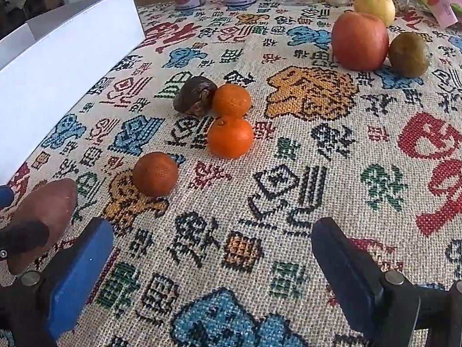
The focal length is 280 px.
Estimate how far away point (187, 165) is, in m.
0.21
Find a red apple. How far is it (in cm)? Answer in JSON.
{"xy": [358, 40], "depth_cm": 23.0}
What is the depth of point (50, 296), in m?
0.06
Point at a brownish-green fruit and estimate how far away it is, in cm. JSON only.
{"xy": [408, 54], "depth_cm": 21.3}
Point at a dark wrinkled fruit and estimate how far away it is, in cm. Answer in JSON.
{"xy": [193, 96], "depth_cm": 23.1}
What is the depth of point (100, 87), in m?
0.34
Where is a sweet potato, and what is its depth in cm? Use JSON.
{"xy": [44, 217], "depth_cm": 16.1}
